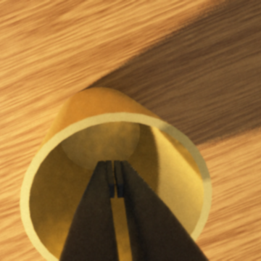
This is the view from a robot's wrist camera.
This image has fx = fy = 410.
> Let me know the depth of the cup seen at (112, 142).
The depth is 21.4 cm.
> how far away is the spot at (22, 62) from the spot at (233, 43)
Estimated: 10.6 cm.
> how far is it the cup seen at (112, 142) to the spot at (2, 66)
6.8 cm or so.
> Estimate how far from the lens the spot at (233, 43) is.
About 21.0 cm from the camera.
> More than 30 cm between the camera and the spot at (2, 66)?
Nope
